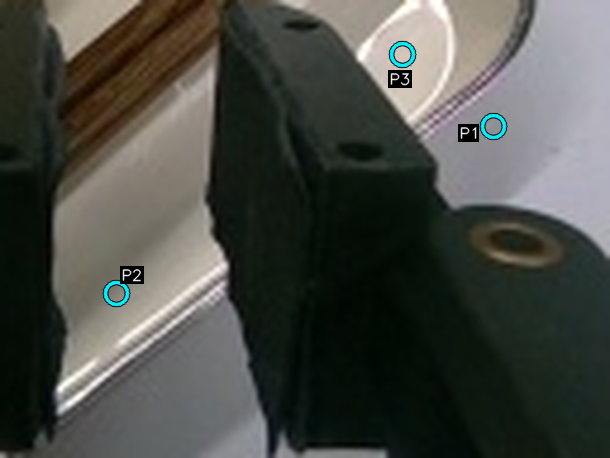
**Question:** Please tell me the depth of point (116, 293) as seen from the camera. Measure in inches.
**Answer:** It's about 5.9 in away.

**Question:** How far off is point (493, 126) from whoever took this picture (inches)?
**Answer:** Close to 6.6 in.

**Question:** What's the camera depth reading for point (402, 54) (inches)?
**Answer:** 6.8 in or so.

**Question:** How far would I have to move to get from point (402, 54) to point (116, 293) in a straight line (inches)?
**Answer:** Just about 2.4 in.

